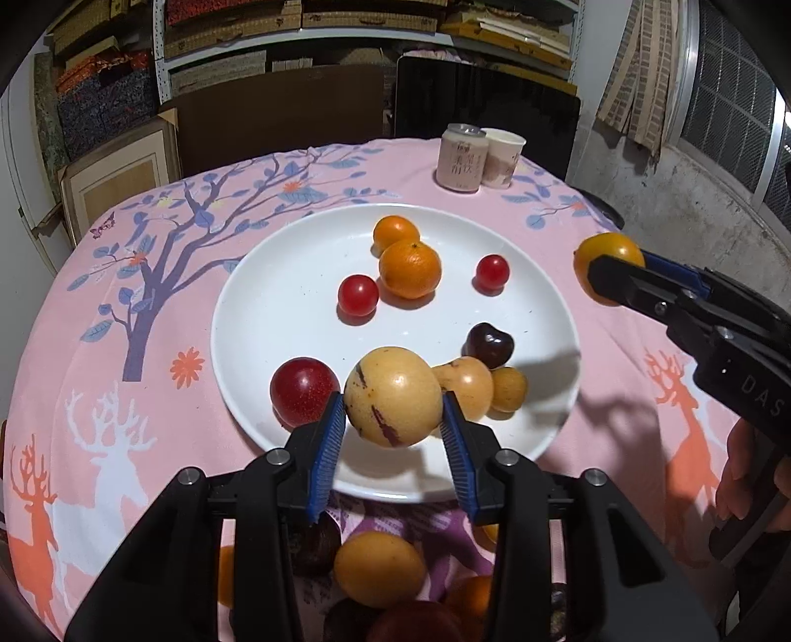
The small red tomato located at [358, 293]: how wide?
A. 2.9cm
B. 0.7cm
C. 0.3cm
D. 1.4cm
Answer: A.
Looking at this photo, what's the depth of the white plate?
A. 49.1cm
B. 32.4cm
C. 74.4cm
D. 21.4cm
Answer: D.
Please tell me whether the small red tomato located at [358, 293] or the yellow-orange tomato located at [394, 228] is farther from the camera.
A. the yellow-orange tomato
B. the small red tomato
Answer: A.
